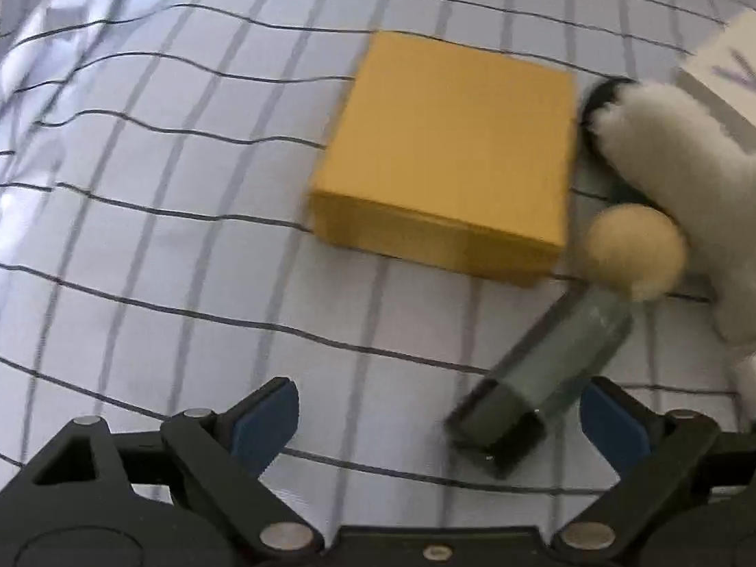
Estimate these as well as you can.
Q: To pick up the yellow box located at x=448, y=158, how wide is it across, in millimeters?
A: about 82 millimeters
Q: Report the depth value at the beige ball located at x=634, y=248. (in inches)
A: about 6.6 inches
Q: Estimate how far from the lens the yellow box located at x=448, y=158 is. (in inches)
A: about 6.7 inches
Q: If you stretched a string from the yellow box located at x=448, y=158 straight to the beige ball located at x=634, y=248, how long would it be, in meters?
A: about 0.071 meters
